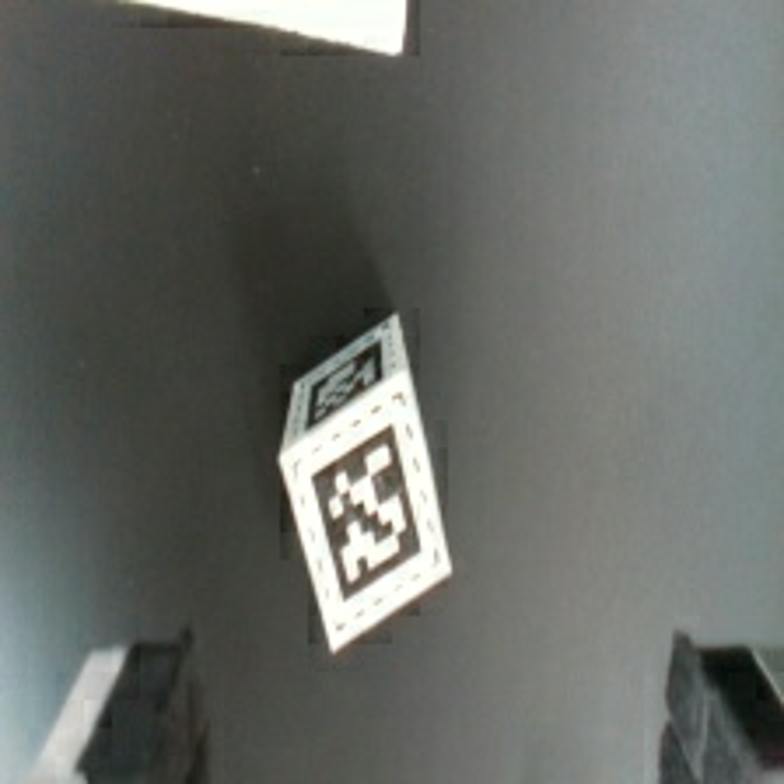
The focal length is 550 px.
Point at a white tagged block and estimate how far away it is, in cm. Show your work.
Position in the image: (355, 460)
Endpoints: (292, 498), (429, 469)
Span in the image = sqrt((429 - 292)**2 + (498 - 469)**2) = 140 px
Actual span ~ 3.1 cm
Depth = focal length * actual span / span in the image = 550 * 3.1 / 140 = 12.2 cm
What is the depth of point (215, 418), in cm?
15.1
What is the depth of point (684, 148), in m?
0.147
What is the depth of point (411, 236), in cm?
14.6
